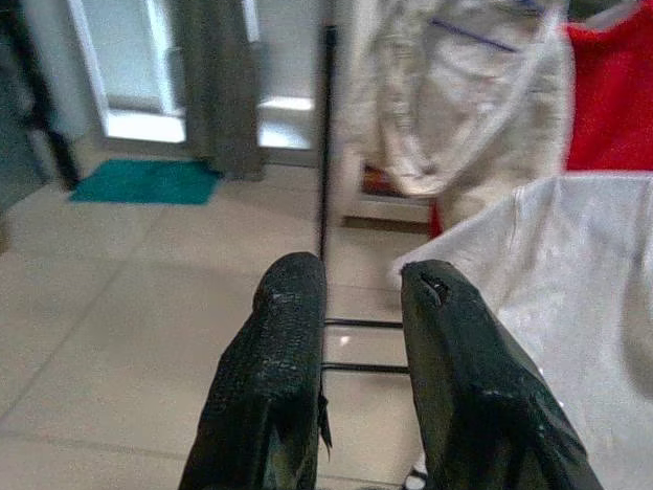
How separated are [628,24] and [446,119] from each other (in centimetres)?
26.8

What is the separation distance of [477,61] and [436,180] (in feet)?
0.630

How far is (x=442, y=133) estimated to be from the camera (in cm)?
72.8

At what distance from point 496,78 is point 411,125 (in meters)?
0.146

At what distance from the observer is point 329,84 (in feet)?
2.118

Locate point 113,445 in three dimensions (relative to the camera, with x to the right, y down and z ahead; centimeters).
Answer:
(-42.3, 39.8, 84.3)

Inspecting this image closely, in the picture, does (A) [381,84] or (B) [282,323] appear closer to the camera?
(B) [282,323]

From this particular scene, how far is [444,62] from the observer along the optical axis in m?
0.685

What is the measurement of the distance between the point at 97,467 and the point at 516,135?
3.097ft

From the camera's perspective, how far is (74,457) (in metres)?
0.826

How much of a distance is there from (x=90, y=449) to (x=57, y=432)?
0.084 m

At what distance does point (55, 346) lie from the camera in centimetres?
101.0

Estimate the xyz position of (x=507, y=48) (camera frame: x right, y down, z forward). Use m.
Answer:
(0.253, -0.276, 0.591)

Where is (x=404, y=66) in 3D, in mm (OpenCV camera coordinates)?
(125, -287, 681)

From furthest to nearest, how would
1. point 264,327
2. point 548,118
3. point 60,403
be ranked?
point 60,403
point 548,118
point 264,327

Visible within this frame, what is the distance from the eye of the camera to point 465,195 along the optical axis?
69.4 cm

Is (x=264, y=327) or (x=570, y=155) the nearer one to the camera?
(x=264, y=327)

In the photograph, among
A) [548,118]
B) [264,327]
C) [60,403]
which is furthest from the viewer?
[60,403]

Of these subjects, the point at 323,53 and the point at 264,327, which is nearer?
the point at 264,327

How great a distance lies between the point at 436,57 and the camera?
0.687 m

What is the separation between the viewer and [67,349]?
3.296ft

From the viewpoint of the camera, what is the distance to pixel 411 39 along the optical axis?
2.178 feet

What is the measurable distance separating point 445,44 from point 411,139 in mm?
155
